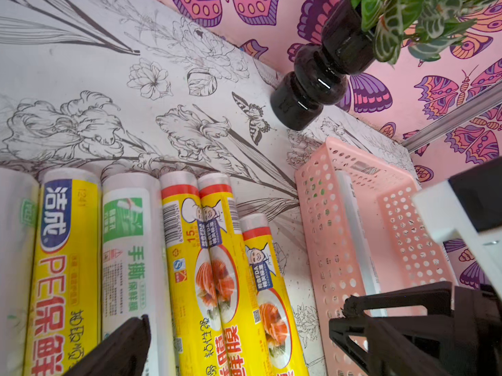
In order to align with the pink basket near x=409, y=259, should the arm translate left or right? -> right
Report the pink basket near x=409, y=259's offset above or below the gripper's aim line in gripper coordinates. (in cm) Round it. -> 19 down
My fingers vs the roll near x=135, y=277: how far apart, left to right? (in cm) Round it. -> 9 left
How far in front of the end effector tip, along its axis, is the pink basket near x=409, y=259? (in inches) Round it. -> 11
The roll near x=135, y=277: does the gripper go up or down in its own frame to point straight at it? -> down
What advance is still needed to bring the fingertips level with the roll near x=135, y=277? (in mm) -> 68
